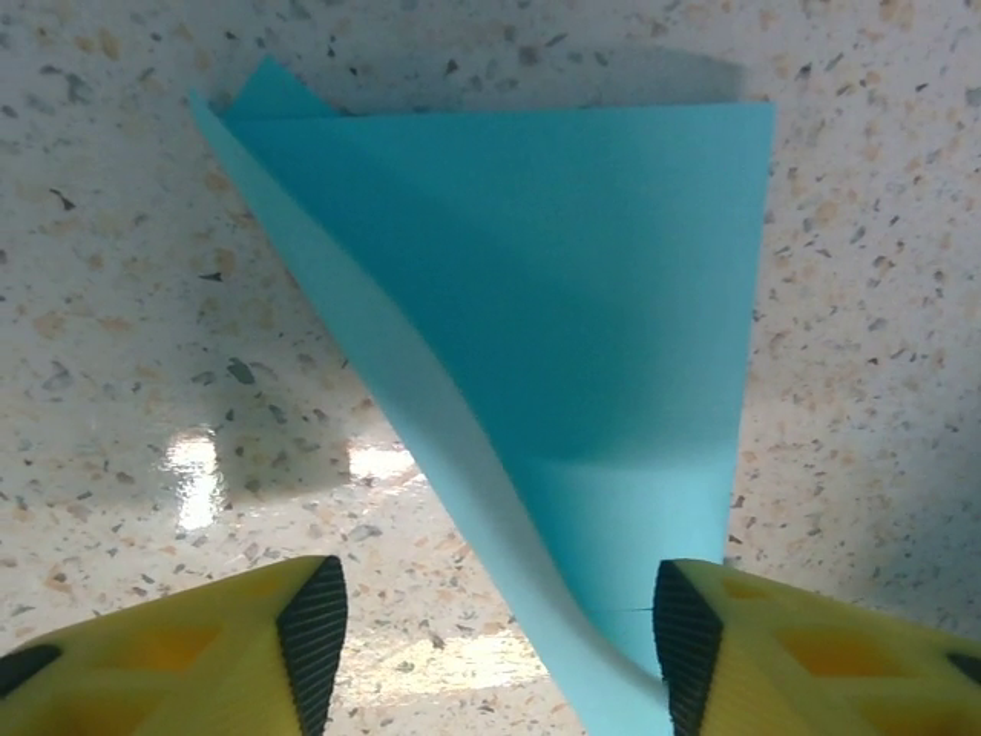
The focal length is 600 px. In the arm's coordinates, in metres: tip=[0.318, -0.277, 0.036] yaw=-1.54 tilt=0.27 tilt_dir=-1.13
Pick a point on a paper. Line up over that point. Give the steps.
Paper: pixel (529, 279)
Where the gripper would land: (469, 502)
Offset right in the picture ≈ 0.010 m
Offset up in the picture ≈ 0.043 m
Picture right, in the arm's axes = (cos(yaw), sin(yaw)) = (cos(-1.54), sin(-1.54)) = (0.031, -1.000)
Picture up, in the arm's axes = (-sin(yaw), cos(yaw)) = (1.000, 0.031)
Move = offset right · picture right + offset up · picture up = 0.010 · (0.031, -1.000) + 0.043 · (1.000, 0.031) = (0.043, -0.009) m
New position = tip + move = (0.318, -0.277) + (0.043, -0.009) = (0.361, -0.286) m
Length of the move = √(0.043² + (-0.009)²) = 0.044 m
Already lined up (within 0.02 m)? 0.044 ≥ 0.02, so no
